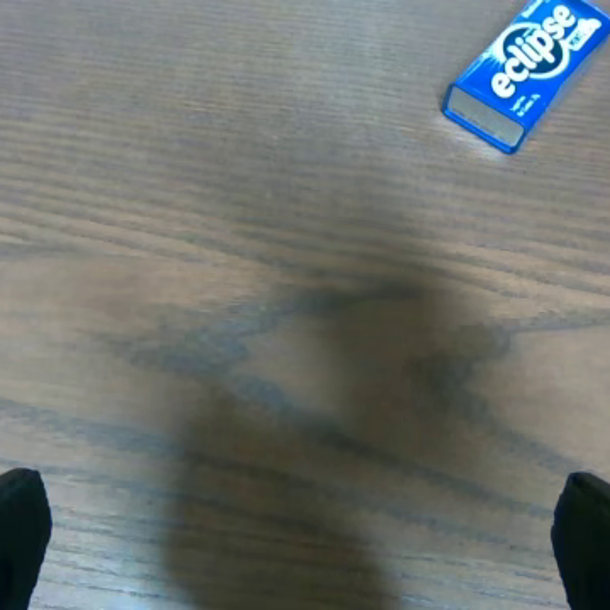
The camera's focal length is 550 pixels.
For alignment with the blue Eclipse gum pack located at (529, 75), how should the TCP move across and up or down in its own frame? 9.7 cm to the right, 5.8 cm up.
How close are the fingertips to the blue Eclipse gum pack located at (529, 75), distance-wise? 21.2 cm.
